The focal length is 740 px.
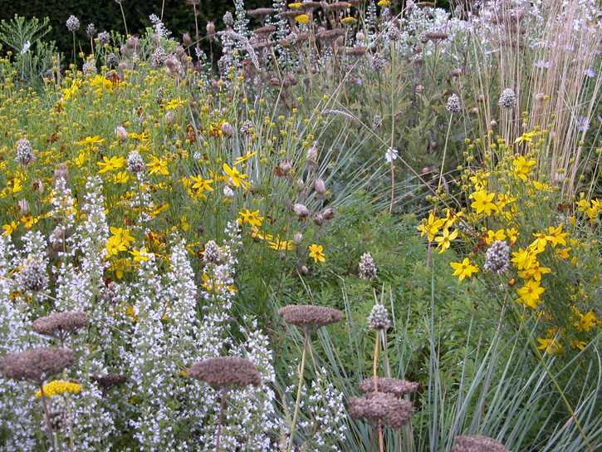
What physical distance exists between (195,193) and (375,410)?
1.64 m

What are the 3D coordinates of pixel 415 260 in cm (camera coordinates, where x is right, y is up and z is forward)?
(54, -16, 345)

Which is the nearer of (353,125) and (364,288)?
(364,288)

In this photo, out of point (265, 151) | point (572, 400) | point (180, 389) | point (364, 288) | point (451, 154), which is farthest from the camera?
point (451, 154)

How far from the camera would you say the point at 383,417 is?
1509mm

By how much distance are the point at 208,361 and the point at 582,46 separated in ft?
10.8

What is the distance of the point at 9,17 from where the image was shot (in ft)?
26.5

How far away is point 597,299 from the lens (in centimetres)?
238

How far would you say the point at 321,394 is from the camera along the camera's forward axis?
6.52ft

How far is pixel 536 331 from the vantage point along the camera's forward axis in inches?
98.7

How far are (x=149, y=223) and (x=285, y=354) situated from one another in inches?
32.2

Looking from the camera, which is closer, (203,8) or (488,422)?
(488,422)

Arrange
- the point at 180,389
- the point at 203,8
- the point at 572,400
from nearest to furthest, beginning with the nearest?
1. the point at 180,389
2. the point at 572,400
3. the point at 203,8

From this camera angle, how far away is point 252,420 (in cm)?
193

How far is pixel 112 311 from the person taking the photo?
7.39ft

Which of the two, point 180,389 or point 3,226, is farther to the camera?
point 3,226

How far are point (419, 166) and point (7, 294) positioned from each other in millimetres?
3031

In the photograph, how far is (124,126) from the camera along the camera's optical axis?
336cm

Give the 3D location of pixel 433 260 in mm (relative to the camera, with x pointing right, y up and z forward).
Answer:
(583, -151, 3234)

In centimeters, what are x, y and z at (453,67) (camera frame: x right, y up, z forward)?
(111, 115, 537)

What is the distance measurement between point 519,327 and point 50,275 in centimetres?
173

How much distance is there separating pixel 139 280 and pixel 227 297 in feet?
0.92

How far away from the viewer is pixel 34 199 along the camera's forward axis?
3065 millimetres
